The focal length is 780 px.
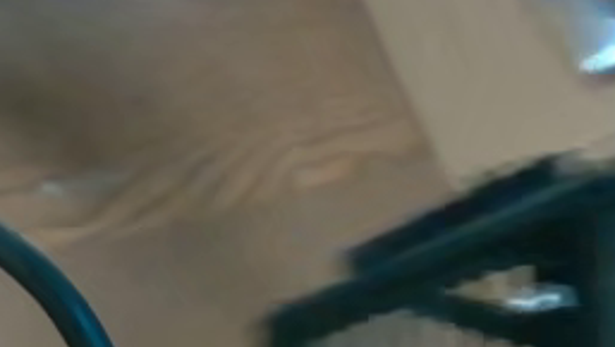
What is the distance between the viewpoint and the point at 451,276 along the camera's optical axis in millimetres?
164

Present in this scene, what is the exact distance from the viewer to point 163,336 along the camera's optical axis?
1.785ft

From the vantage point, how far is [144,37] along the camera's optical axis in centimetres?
66.5

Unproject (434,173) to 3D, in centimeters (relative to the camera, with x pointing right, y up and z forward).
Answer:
(13.8, -0.3, 93.9)

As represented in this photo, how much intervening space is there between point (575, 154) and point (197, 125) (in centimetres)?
40.6

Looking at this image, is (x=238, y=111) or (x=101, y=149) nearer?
(x=101, y=149)

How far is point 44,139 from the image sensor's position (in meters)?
0.537

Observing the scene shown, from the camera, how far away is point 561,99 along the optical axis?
86.3cm

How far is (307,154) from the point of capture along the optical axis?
2.525 ft

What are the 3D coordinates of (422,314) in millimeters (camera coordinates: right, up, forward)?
(24, -30, 172)

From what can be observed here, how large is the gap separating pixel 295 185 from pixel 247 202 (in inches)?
2.85

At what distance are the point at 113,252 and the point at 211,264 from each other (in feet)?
0.314

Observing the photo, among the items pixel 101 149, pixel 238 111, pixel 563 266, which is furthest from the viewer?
pixel 238 111

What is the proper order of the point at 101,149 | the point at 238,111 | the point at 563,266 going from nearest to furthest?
the point at 563,266 → the point at 101,149 → the point at 238,111

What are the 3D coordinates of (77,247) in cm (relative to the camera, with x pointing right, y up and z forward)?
(-15.9, -5.0, 52.1)

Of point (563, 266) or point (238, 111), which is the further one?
point (238, 111)

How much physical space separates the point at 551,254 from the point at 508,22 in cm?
76.4

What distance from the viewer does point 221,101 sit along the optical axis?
2.313ft

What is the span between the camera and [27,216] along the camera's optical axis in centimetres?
49.8

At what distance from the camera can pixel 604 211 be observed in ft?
0.492

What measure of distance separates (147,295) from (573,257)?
434 mm

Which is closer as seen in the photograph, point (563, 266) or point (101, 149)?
point (563, 266)

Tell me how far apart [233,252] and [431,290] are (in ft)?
1.560
